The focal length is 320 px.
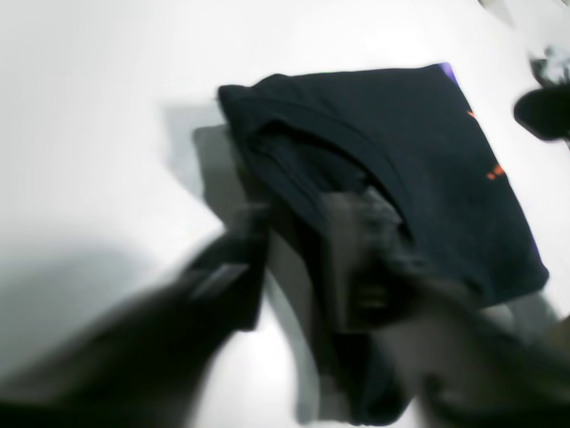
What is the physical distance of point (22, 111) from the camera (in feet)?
0.492

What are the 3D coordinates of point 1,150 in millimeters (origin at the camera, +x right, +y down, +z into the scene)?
(-118, -26, 142)

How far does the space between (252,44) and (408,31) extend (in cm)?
18.1

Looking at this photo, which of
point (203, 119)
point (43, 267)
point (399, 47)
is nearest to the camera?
point (43, 267)

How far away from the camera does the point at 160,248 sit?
158 mm

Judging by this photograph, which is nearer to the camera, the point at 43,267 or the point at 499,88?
the point at 43,267

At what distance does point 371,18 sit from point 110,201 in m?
0.271

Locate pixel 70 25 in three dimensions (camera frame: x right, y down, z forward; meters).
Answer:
(-0.109, -0.096, 0.171)

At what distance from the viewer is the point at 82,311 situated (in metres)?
0.138

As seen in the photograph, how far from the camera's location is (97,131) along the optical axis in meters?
0.161

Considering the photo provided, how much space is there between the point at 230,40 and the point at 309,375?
20.8 cm

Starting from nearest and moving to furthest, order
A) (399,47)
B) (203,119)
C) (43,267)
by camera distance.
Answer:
(43,267) < (203,119) < (399,47)

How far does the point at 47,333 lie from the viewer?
0.132 metres

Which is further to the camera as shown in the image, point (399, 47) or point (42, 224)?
point (399, 47)

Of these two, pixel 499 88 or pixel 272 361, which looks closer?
pixel 272 361

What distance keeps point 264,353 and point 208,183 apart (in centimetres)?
9.4

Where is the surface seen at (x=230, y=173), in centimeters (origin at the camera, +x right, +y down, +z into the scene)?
(-3.0, -2.3, 18.4)

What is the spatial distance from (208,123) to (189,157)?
0.025 m

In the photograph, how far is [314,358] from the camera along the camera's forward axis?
0.565 feet

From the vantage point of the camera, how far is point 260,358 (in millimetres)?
165

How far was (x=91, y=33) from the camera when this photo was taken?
0.175m

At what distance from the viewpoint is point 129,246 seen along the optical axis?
6.00 inches
